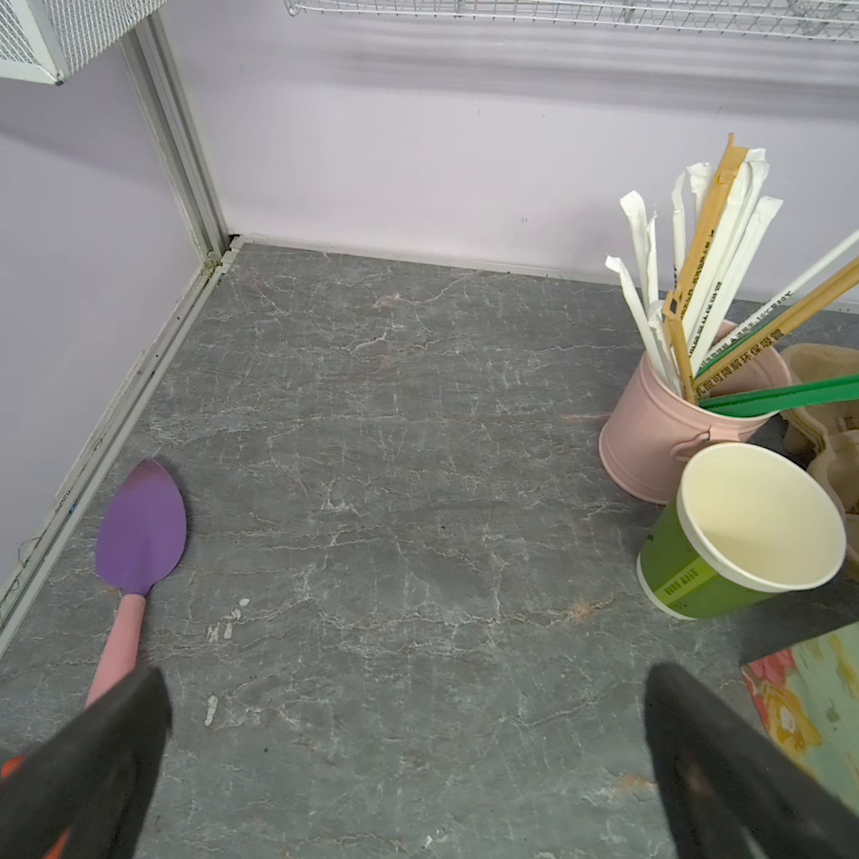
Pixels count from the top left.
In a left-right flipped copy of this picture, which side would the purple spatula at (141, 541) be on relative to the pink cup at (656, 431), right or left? Right.
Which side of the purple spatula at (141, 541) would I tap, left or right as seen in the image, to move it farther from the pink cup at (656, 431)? Right.
